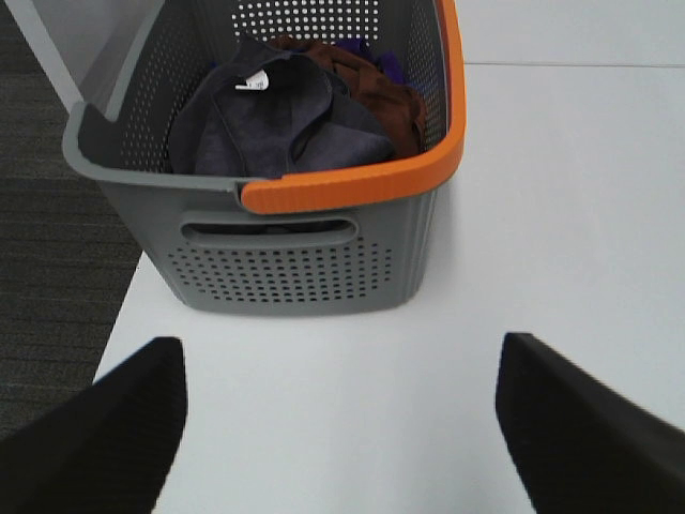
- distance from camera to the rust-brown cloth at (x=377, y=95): 52.9 cm
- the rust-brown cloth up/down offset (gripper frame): 1.4 cm up
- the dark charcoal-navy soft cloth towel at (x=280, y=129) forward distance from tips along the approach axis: 42.7 cm
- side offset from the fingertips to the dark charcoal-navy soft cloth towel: 5.3 cm left
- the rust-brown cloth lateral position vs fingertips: 4.3 cm right
